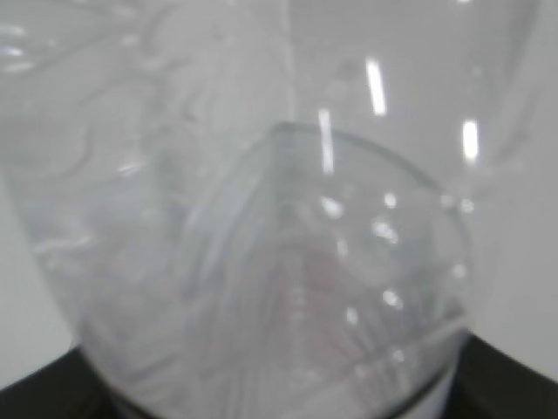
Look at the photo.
<question>Depth order question: does the surface at (20, 322) come after the surface at (519, 194) going away from the camera? Answer yes or no.</question>
<answer>yes</answer>
<question>Figure out the depth difference between the surface at (3, 371) and the closer surface at (529, 266)
[mm]</question>
<answer>about 71 mm</answer>
<question>Give the depth of the surface at (536, 212) relative to the camera. [mm]</question>
<answer>about 294 mm</answer>
<question>Camera distance of the surface at (9, 282)? [mm]</question>
<answer>about 366 mm</answer>
<question>How far into the scene is the surface at (15, 369), counting from the camera? [mm]</question>
<answer>about 361 mm</answer>
